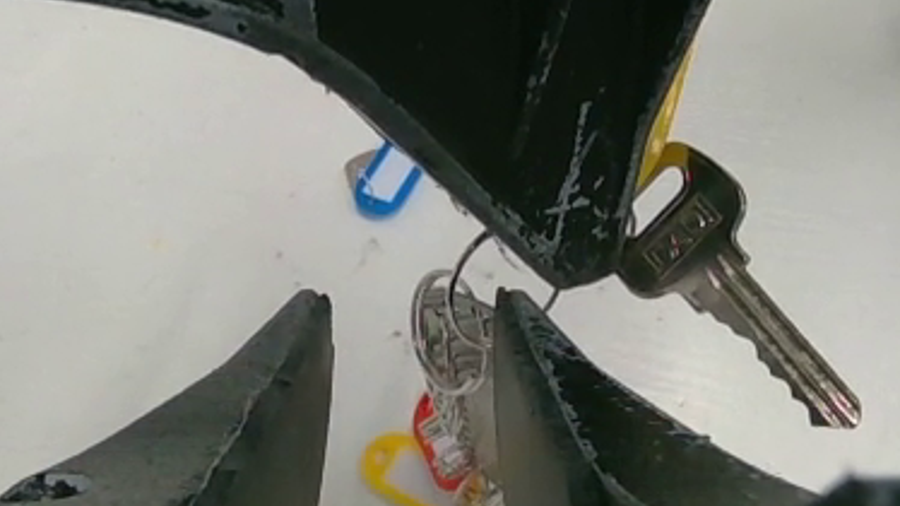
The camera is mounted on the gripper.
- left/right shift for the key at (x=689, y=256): 4.4 cm to the right
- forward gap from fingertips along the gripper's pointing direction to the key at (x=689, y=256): 0.8 cm
